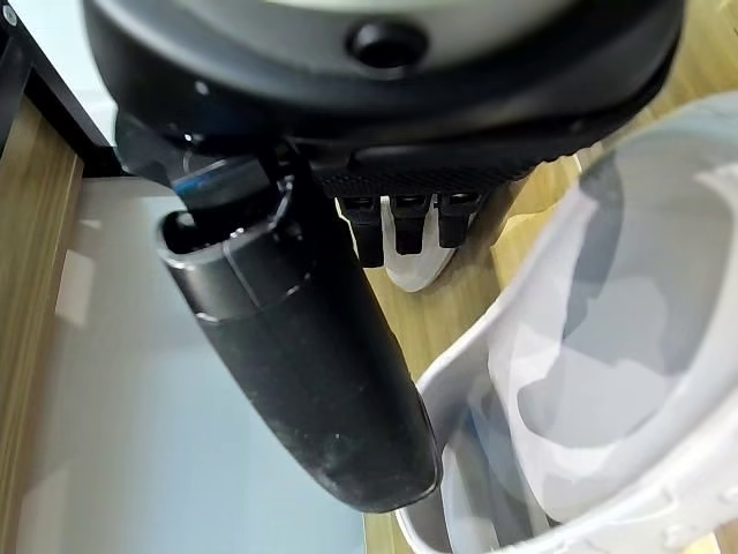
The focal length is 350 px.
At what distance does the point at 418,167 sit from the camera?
63 mm

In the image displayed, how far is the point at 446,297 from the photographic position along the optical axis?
0.231 meters

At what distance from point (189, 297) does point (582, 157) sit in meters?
0.141

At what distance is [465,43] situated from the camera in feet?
0.146

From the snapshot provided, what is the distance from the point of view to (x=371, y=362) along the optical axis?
7.1 centimetres

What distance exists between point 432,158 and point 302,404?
0.052m

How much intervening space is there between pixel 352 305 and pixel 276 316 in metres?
0.015

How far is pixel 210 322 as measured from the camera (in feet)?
0.208

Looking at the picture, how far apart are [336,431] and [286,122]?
5.8cm

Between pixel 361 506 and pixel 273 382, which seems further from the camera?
pixel 361 506

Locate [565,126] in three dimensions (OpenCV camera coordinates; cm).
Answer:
(3.1, -2.5, 5.5)

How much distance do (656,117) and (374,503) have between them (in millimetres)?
153

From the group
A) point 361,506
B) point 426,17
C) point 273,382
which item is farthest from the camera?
point 361,506

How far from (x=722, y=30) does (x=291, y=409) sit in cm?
17.2

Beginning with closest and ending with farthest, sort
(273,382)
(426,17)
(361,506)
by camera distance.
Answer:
(426,17) < (273,382) < (361,506)

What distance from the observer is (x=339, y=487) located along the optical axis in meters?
0.084

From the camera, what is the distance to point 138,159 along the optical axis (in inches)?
2.37

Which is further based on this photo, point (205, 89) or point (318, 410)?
point (318, 410)

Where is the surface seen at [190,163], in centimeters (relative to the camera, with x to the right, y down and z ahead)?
(-2.9, -2.0, 5.6)

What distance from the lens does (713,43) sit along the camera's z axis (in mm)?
110

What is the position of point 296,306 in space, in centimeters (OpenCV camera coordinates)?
(-1.2, 0.3, 6.1)

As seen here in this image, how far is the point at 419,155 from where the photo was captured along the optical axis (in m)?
0.060

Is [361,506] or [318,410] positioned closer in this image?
[318,410]
